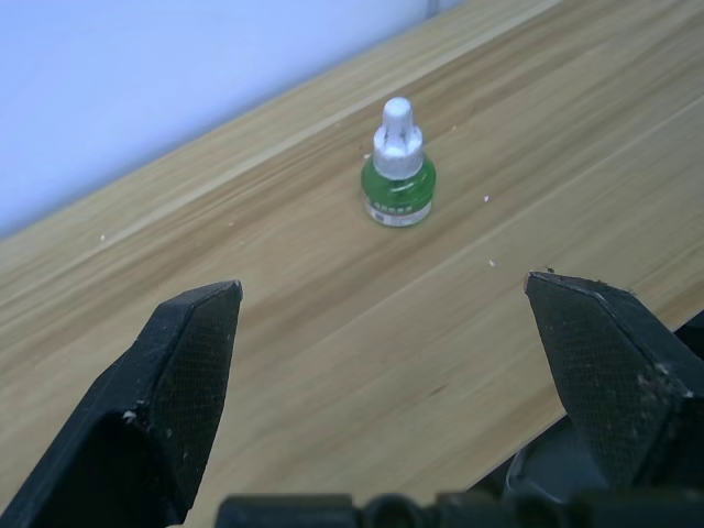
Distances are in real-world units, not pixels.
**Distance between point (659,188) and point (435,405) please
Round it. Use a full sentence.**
Measured in 3D, the distance from point (659,188) to point (435,405) is 19 cm.

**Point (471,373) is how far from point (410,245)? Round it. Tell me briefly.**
The distance from point (410,245) to point (471,373) is 8 cm.

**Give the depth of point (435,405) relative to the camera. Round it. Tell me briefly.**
In camera coordinates, point (435,405) has a depth of 22 cm.

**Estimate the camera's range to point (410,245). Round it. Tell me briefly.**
The range from the camera to point (410,245) is 26 cm.

